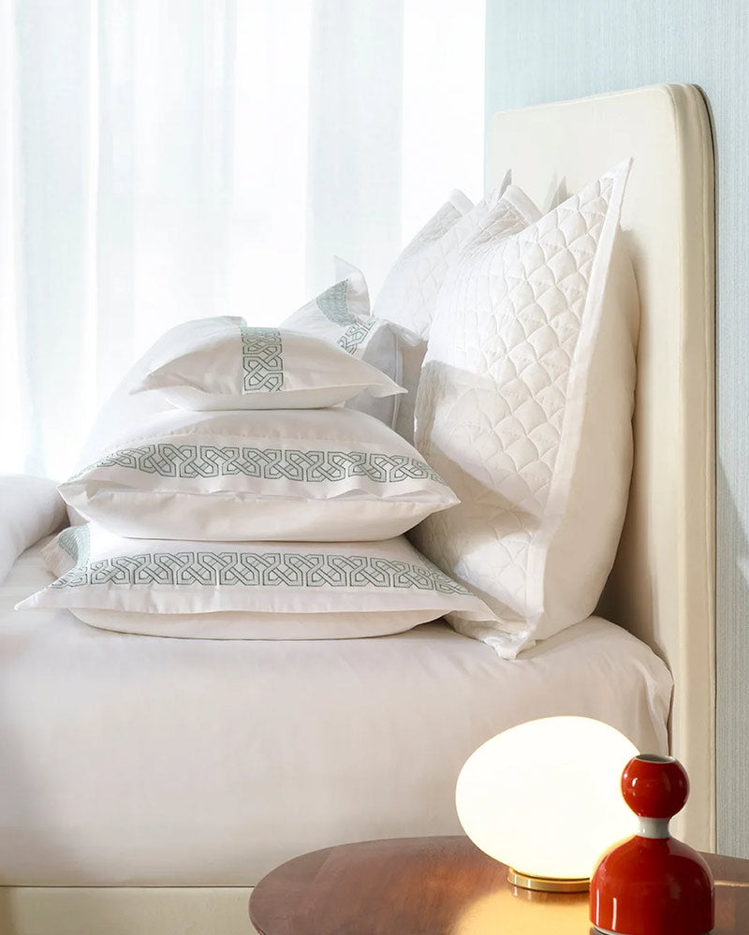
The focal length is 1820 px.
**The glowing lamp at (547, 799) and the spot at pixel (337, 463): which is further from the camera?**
The spot at pixel (337, 463).

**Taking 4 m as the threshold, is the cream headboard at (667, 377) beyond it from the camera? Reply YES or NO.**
NO.

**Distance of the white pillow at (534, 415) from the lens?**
2.51 m.

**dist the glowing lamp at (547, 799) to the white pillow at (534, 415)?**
0.69 m.

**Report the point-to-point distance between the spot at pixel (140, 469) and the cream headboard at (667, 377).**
0.72 m.

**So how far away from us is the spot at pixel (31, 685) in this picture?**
2.34 m.

